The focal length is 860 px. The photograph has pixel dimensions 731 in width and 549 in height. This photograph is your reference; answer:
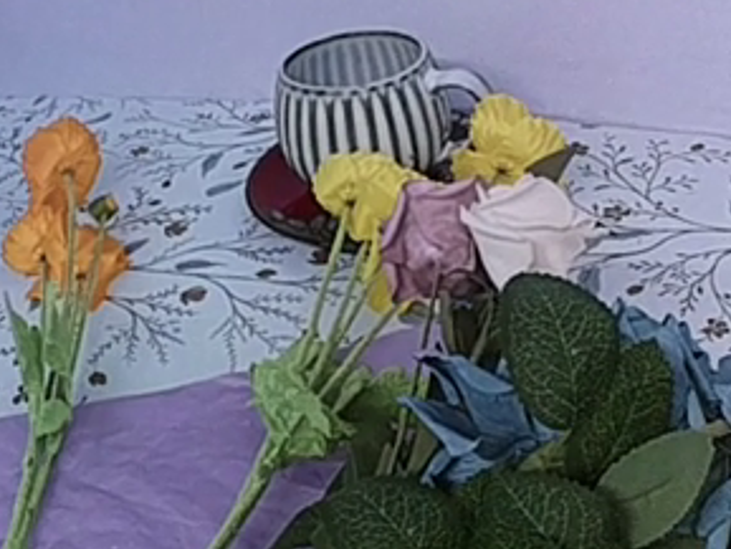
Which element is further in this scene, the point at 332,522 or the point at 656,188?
the point at 656,188

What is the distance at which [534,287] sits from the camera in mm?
244

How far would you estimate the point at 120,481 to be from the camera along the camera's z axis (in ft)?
1.175

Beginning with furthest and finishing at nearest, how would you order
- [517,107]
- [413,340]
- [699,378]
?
[517,107], [413,340], [699,378]

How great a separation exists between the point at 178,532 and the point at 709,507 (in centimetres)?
20.8

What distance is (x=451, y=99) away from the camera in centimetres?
47.5

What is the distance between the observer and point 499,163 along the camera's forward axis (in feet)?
1.498

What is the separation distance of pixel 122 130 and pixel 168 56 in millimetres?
71

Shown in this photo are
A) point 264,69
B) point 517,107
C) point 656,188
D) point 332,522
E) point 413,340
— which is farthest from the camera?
point 264,69

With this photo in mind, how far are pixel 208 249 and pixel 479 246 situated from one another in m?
0.248

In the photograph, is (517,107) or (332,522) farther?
(517,107)

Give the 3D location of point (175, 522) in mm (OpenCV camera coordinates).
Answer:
(-76, 102, 336)

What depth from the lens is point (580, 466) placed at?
0.783 ft

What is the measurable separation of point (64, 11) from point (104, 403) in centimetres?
42.3

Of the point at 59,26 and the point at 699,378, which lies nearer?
the point at 699,378

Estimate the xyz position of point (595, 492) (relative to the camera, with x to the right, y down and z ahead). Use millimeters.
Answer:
(68, 62, 240)

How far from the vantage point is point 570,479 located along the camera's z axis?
241 mm

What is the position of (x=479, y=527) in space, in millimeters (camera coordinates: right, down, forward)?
(32, 67, 225)

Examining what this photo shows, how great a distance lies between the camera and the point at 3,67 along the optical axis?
75.2cm

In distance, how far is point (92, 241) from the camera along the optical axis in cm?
48.2

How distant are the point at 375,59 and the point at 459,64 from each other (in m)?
0.088

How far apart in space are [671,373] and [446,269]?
9.5 cm

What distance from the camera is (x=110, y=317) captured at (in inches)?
18.17
